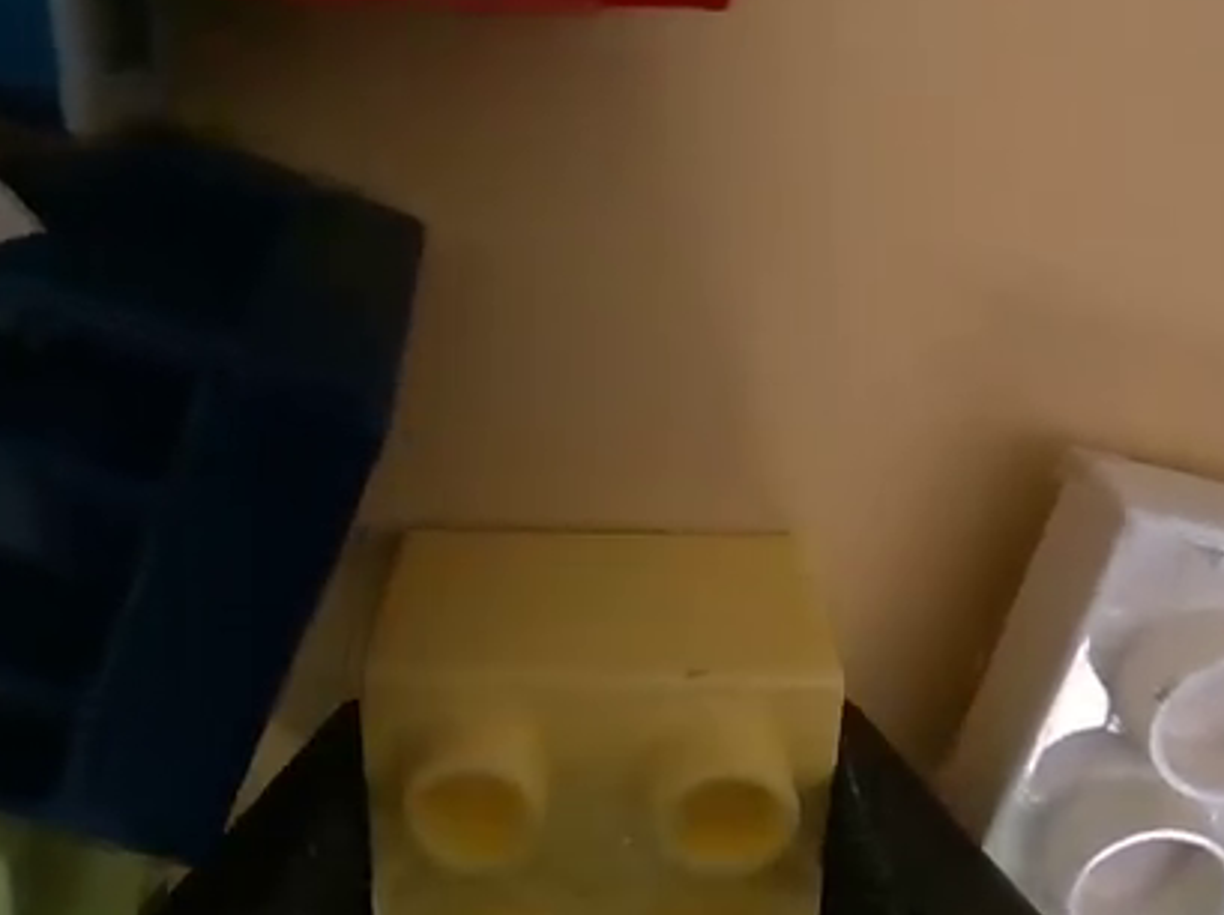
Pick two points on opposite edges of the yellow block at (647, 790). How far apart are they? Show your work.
Physical span: about 3.1 cm
Endpoints: (369, 790), (827, 790)
Span in pixels = 827 - 369 = 458 px
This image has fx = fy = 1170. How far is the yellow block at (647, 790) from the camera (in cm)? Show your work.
Depth = focal length * physical span / span in pixels = 1170 * 3.1 / 458 = 7.9 cm
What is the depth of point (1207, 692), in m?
0.089
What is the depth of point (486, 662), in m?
0.077
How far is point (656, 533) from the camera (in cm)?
9.5
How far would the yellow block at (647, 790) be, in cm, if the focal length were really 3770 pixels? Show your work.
Depth = focal length * physical span / span in pixels = 3770 * 3.1 / 458 = 25.5 cm
